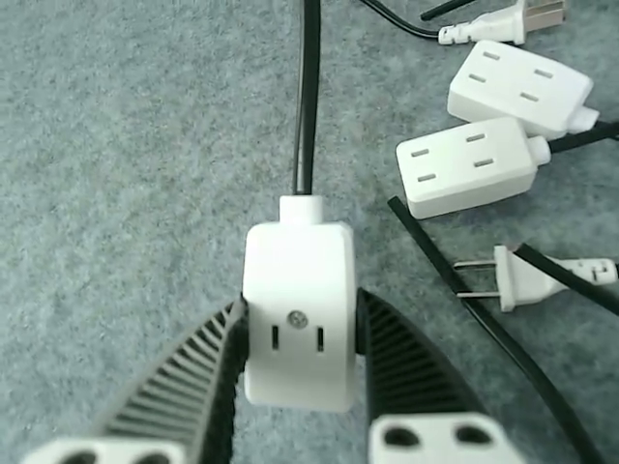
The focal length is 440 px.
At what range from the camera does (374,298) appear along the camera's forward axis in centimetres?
12.4

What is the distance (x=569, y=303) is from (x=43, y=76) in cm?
34.0

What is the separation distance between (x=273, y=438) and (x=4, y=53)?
0.337 meters

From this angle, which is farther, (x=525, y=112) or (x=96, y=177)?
(x=96, y=177)

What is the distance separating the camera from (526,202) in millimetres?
181

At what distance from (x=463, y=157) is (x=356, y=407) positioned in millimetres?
107

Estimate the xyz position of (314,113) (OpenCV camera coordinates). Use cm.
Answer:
(0.2, -3.6, 13.2)

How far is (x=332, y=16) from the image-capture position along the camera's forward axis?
0.818 ft

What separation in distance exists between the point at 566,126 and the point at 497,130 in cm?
2.6

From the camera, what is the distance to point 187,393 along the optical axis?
0.286 ft

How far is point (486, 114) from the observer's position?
0.606 ft

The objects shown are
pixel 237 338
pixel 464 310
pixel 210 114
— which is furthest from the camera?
pixel 210 114

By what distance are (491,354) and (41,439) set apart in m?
0.204

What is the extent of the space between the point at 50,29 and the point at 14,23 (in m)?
0.043

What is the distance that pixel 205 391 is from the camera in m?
0.087

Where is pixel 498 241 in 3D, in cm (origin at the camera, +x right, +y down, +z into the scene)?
(7.8, 0.3, 17.9)

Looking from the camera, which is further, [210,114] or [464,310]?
[210,114]

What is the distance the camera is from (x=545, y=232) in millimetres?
175

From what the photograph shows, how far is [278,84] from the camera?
0.243 m

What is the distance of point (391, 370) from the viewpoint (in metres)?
0.093

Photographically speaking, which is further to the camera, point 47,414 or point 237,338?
point 47,414

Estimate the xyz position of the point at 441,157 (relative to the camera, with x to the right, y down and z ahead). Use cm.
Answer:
(5.4, -3.1, 17.6)

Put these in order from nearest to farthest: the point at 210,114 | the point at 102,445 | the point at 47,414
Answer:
the point at 102,445 → the point at 47,414 → the point at 210,114
